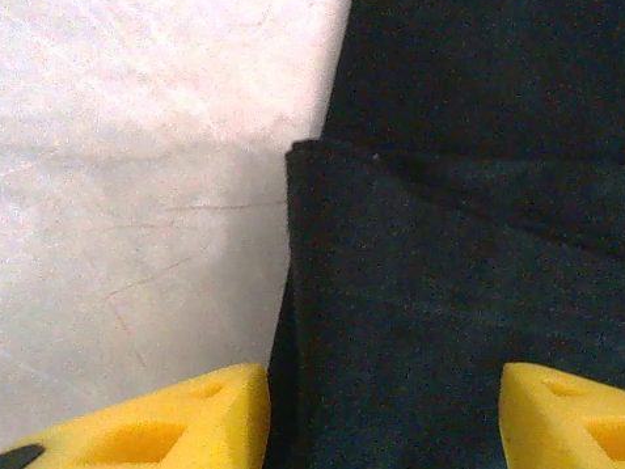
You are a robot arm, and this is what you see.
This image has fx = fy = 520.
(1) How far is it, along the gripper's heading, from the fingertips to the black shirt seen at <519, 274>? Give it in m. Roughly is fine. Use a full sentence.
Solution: The gripper's remaining advance to be level with the black shirt seen at <519, 274> is 0.04 meters.
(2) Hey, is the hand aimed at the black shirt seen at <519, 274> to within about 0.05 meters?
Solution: yes
